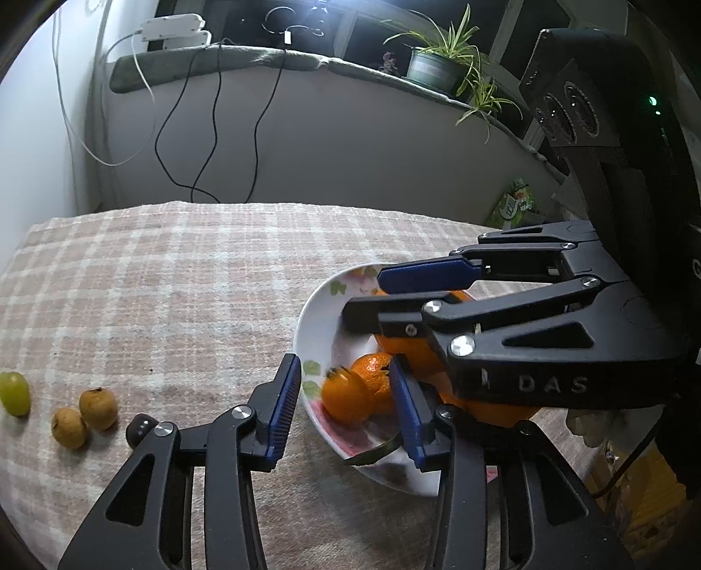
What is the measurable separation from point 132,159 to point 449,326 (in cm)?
61.3

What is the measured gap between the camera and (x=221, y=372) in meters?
0.154

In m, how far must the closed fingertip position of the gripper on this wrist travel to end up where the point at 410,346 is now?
0.034

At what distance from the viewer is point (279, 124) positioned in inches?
17.79

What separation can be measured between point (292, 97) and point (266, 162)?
0.155 meters

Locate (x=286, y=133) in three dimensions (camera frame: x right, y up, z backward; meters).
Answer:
(-0.119, 0.321, -0.473)

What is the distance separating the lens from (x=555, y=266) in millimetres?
101

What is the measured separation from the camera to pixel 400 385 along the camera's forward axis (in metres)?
0.097

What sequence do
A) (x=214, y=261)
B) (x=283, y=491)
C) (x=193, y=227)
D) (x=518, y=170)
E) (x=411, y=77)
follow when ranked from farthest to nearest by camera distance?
(x=518, y=170), (x=411, y=77), (x=193, y=227), (x=214, y=261), (x=283, y=491)

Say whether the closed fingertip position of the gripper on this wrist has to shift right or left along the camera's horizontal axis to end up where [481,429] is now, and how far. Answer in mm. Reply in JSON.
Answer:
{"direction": "right", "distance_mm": 42}

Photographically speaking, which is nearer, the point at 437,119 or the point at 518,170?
the point at 437,119

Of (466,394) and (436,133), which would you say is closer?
(466,394)

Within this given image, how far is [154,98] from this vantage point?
302 millimetres

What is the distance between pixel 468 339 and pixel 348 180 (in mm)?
612

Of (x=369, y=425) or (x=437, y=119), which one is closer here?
(x=369, y=425)

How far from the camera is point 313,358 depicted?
5.89 inches

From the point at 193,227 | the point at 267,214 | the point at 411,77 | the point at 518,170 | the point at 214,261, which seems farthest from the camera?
the point at 518,170

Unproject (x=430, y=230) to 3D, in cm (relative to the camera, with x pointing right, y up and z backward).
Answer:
(12.2, 8.5, -36.2)

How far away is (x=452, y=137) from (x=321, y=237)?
0.562 m

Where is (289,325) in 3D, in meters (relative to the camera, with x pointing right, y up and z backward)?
(-0.041, -0.026, -0.194)

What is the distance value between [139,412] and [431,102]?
28.54 inches

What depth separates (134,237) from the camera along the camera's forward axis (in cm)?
20.4

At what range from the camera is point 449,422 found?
0.070m

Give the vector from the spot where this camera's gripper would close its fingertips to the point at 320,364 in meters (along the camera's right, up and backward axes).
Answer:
(-0.014, -0.008, -0.021)

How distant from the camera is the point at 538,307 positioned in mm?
69

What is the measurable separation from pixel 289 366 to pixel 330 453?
0.226 feet

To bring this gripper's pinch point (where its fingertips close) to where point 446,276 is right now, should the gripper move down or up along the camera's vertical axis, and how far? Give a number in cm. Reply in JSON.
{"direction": "up", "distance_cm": 4.2}
